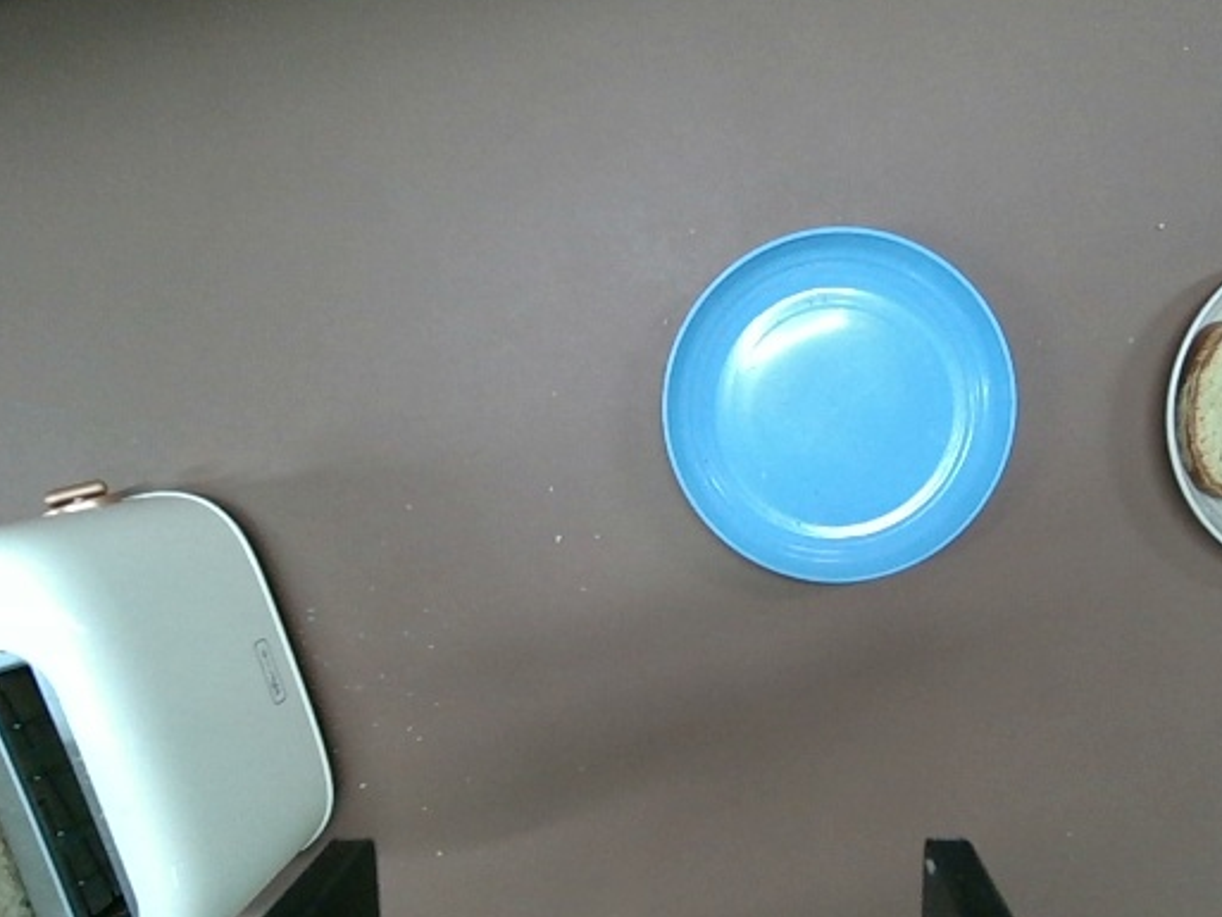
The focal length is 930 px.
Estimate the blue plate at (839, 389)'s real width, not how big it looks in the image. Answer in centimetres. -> 19.9 centimetres
